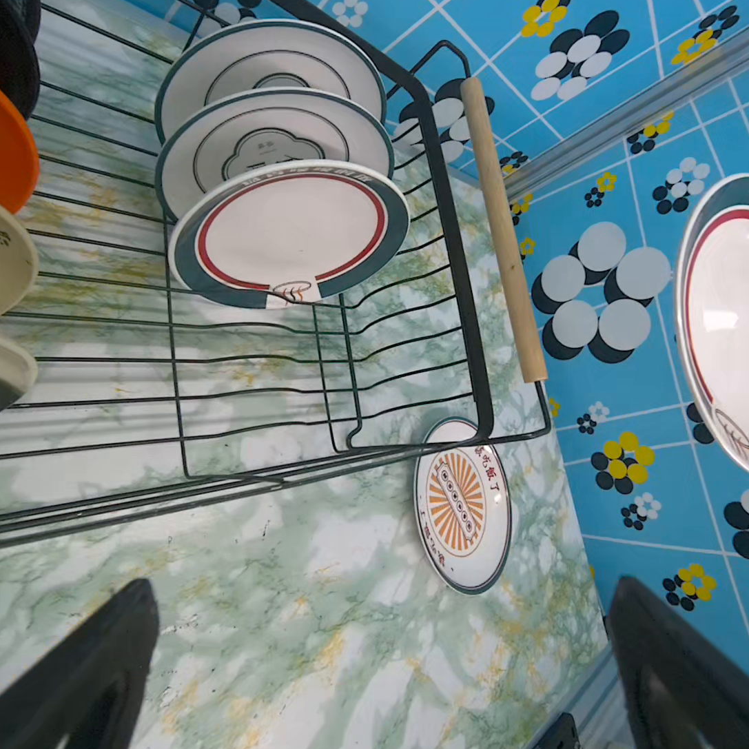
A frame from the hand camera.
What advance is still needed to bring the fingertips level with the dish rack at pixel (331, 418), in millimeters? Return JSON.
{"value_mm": 306}

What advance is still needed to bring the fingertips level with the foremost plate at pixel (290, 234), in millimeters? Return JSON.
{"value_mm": 294}

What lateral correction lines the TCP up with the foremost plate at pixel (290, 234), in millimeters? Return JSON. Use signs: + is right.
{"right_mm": -66}

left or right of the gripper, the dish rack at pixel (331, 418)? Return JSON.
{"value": "left"}

